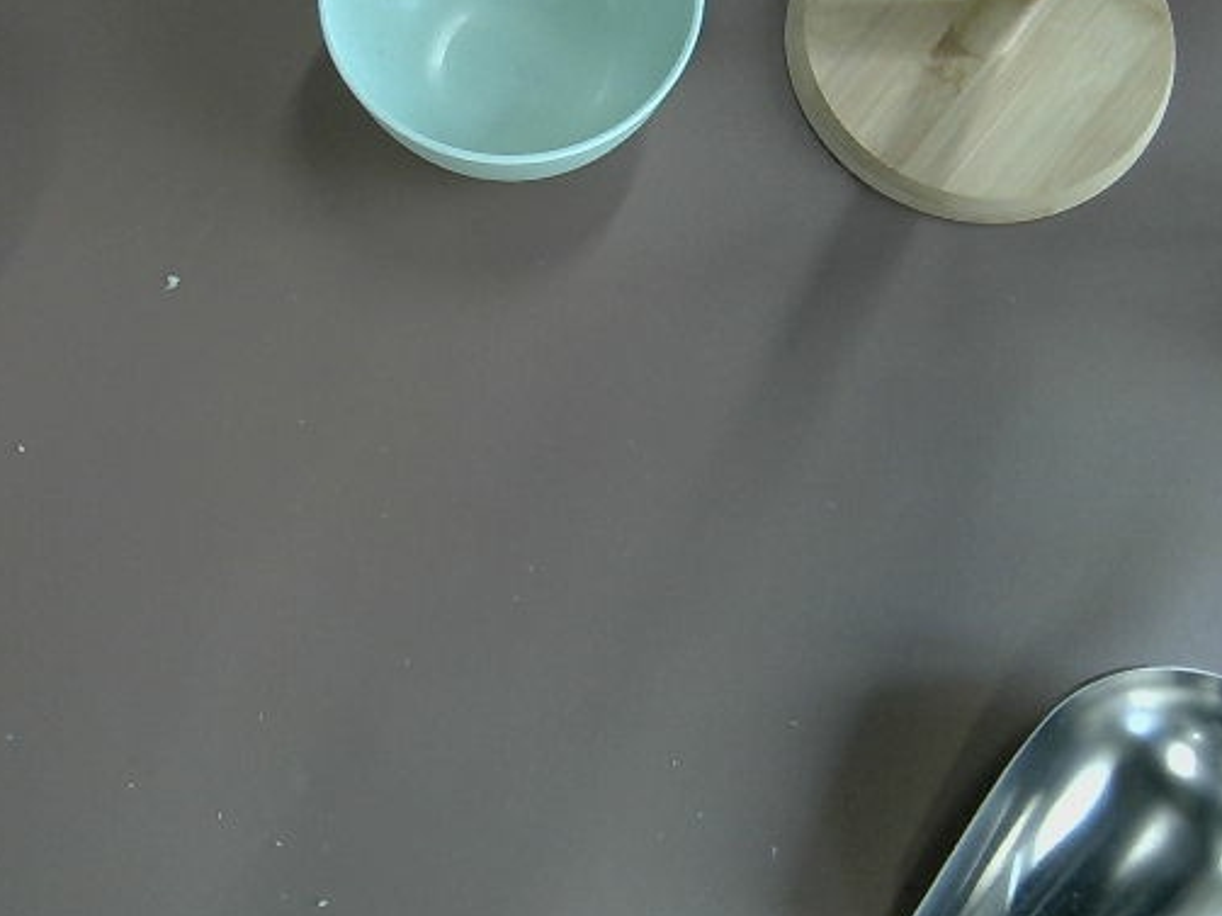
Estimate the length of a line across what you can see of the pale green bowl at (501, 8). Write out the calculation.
Physical size ≈ 13.2 cm
Edges: (319, 8), (700, 8)
Size in the image = 700 - 319 = 381 px
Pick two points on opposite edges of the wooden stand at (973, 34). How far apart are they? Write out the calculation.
Physical size ≈ 14.8 cm
Edges: (788, 50), (1168, 19)
Size in the image = √((1168 - 788)² + (50 - 19)²) = 381 px
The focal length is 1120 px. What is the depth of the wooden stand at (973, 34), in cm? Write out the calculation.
Depth = focal length · physical size / size in the image = 1120 · 14.8 / 381 = 43.5 cm
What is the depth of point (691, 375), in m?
0.417
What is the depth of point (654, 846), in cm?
37.9
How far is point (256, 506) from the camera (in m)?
0.407
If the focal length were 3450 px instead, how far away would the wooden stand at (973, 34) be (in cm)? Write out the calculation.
Depth = focal length · physical size / size in the image = 3450 · 14.8 / 381 = 134.0 cm
